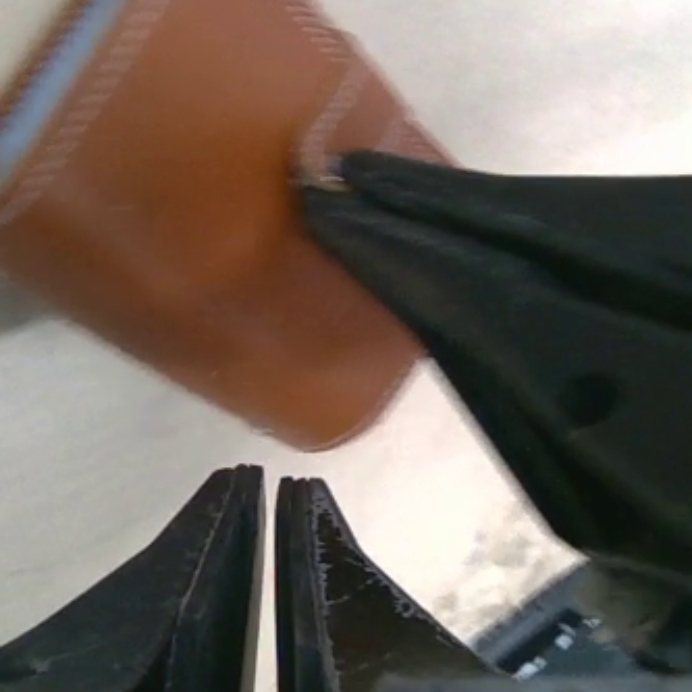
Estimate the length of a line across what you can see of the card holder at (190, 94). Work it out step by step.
Physical size ≈ 7.0 cm
Edges: (119, 348), (347, 38)
Size in the image = √((347 − 119)² + (348 − 38)²) = 385 px
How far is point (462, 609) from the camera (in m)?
0.317
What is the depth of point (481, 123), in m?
0.238
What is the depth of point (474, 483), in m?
0.295
